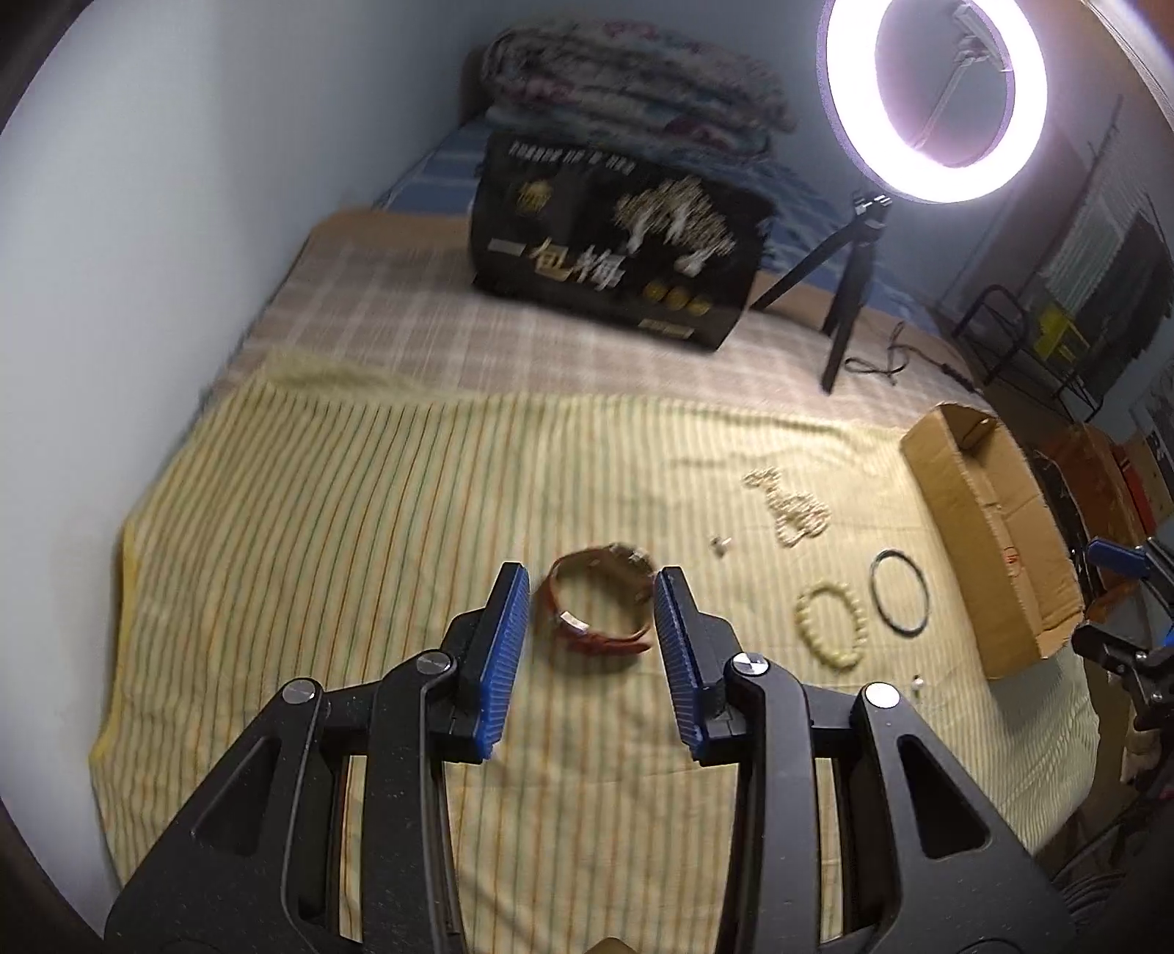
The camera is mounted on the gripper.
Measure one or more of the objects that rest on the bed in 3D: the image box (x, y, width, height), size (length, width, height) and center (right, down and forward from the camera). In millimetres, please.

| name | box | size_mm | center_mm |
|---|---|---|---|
| brown leather wristwatch | [538, 543, 117, 112] | [58, 57, 20] | [7, 64, 225] |

